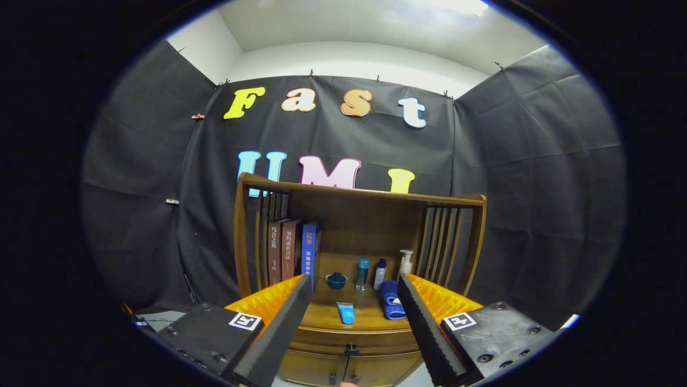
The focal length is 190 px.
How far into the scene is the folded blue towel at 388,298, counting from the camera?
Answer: 411 mm
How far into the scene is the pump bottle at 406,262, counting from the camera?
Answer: 580 mm
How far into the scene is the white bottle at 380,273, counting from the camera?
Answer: 582 mm
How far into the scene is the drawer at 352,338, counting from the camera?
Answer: 317 mm
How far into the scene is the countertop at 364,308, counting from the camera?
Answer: 448 mm
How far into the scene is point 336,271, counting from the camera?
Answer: 668 mm
